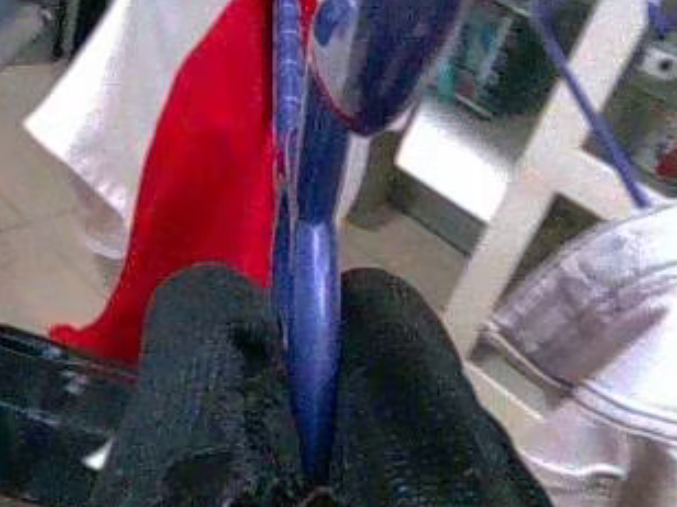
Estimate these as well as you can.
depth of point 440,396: 2.9 inches
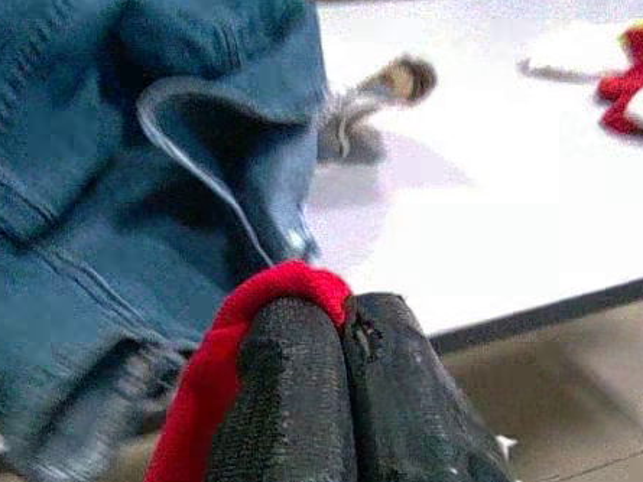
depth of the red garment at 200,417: 3.5 inches
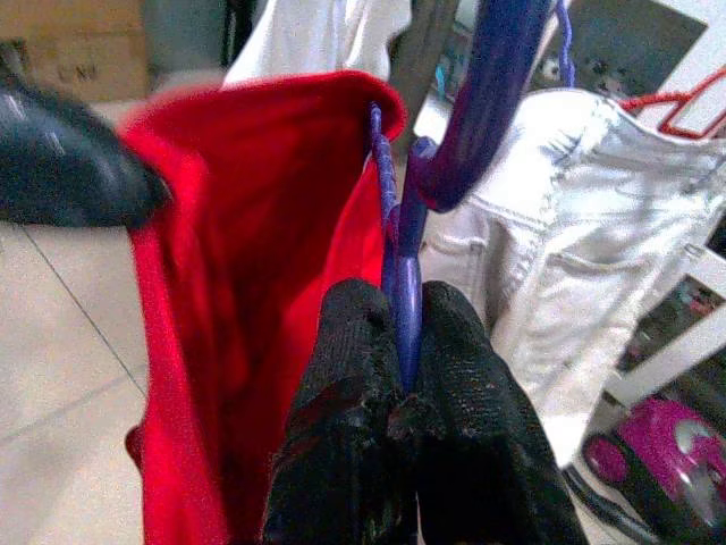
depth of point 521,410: 2.5 inches
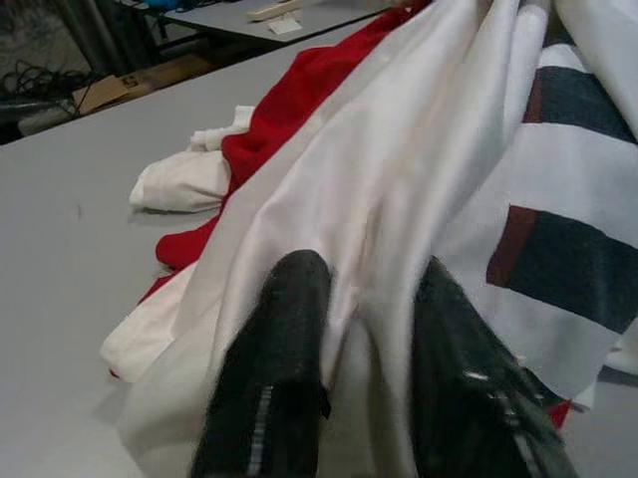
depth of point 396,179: 4.1 inches
